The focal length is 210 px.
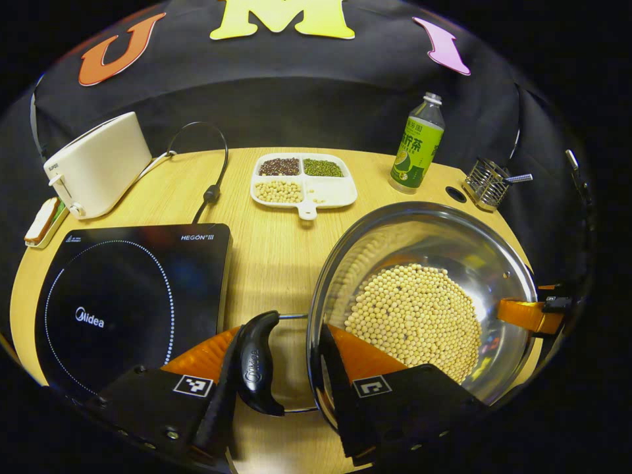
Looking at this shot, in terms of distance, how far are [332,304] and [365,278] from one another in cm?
5.3

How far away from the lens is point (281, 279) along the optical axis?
20.8cm

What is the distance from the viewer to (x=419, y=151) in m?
0.274

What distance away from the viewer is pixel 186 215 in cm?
25.1

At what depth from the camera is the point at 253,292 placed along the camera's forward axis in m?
0.193

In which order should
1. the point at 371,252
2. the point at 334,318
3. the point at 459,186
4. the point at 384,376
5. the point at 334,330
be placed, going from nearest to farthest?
1. the point at 384,376
2. the point at 334,330
3. the point at 334,318
4. the point at 371,252
5. the point at 459,186

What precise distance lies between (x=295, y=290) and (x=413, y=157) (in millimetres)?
282

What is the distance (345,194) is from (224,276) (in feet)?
0.689

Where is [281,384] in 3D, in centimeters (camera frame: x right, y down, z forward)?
(-2.4, 14.3, 13.6)

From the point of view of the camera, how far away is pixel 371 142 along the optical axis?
513 mm

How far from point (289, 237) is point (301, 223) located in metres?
0.030

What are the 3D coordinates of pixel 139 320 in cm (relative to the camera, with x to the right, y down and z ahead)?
(-13.3, 7.4, 10.7)

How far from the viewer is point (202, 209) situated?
23.9 centimetres

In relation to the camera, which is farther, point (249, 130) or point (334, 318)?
point (249, 130)

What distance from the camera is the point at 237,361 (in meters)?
0.085

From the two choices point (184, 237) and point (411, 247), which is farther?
point (411, 247)

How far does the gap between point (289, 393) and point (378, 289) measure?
0.136 m

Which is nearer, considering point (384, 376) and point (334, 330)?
point (384, 376)

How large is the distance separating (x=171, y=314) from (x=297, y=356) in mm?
113

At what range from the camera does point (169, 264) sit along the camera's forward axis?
14.5 cm

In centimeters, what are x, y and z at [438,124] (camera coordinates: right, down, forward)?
(19.2, -19.0, 23.5)

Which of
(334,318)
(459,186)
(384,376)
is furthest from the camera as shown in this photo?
(459,186)

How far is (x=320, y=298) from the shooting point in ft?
0.391
